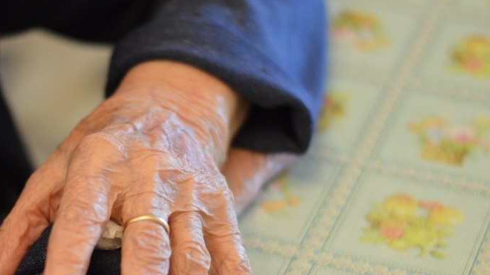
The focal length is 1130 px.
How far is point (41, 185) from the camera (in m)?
0.59
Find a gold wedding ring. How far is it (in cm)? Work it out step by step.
Pixel: (150, 218)
Edges: (127, 220), (168, 224)
Apparent size = sqrt((168 - 127)^2 + (224 - 220)^2) = 41 px
Real size: about 2.0 cm
Depth = focal length * real size / apparent size = 1130 * 2.0 / 41 = 55.1 cm
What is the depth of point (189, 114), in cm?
64.2
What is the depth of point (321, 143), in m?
0.69
